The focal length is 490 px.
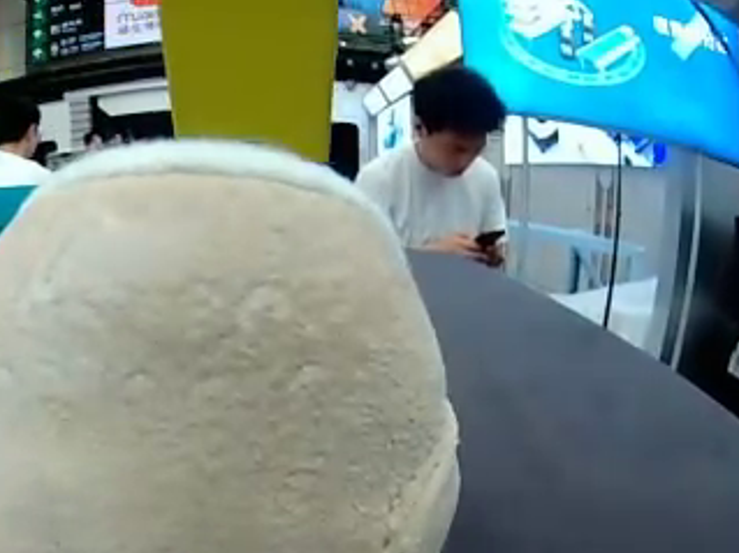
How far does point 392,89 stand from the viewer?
6922 mm

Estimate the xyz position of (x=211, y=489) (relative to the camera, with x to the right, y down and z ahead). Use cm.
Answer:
(-1.5, 2.0, 4.2)

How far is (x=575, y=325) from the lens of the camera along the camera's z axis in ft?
1.741

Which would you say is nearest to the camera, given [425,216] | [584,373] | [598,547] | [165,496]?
[165,496]

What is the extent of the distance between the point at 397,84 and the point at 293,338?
7.409 meters

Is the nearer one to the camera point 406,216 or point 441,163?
point 441,163

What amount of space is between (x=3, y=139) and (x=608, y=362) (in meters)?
1.822

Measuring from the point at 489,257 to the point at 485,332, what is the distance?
0.791 metres

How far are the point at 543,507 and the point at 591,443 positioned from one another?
8.4 cm

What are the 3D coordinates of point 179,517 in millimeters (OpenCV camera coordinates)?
(-18, 23, 41)

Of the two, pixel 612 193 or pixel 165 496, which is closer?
pixel 165 496

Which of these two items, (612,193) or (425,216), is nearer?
(425,216)

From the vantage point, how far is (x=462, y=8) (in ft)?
4.982

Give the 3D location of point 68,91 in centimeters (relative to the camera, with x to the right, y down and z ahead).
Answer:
(-408.7, -303.5, 595.0)

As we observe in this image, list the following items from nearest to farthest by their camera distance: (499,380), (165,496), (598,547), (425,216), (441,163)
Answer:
(165,496), (598,547), (499,380), (441,163), (425,216)

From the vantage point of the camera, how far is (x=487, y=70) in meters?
1.537

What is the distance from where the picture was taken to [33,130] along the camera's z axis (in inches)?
56.48

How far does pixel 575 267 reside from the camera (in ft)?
9.646

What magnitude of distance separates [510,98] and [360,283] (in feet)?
5.478

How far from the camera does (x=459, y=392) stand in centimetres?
30.4

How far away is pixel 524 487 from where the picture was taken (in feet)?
0.667

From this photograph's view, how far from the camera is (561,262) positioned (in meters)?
3.439

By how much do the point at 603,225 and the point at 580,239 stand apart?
5.168 feet
